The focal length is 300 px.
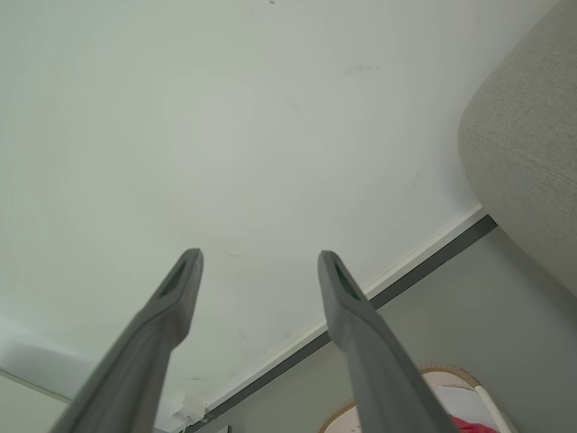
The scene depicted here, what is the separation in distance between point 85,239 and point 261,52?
530 millimetres

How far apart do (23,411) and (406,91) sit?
3.566ft

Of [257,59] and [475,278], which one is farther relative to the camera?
[475,278]

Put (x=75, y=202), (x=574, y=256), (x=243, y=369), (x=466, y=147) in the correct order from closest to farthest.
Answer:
(x=574, y=256), (x=466, y=147), (x=75, y=202), (x=243, y=369)

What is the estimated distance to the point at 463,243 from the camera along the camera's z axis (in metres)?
0.640

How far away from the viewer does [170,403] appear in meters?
0.912

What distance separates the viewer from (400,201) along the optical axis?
0.599 meters

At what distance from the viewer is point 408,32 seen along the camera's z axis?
18.23 inches

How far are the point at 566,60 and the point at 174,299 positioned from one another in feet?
1.227

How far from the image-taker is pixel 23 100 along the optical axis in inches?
18.80

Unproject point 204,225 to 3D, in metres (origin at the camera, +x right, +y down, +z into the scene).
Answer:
(-0.178, 0.019, 0.608)

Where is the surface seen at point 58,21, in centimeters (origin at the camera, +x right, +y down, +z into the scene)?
(-35.3, -30.0, 43.0)

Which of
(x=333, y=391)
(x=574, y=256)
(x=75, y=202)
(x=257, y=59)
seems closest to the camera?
(x=574, y=256)

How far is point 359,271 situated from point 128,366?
2.148ft

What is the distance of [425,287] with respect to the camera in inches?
26.37

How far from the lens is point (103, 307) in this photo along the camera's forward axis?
71.4cm

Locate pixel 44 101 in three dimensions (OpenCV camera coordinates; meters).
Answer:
(-0.423, -0.201, 0.481)

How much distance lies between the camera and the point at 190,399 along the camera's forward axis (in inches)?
35.60

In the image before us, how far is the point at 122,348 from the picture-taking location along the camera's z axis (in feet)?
0.212

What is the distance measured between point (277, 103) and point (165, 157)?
22.5 centimetres

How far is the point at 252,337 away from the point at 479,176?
65.0 cm

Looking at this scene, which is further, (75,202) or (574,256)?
(75,202)
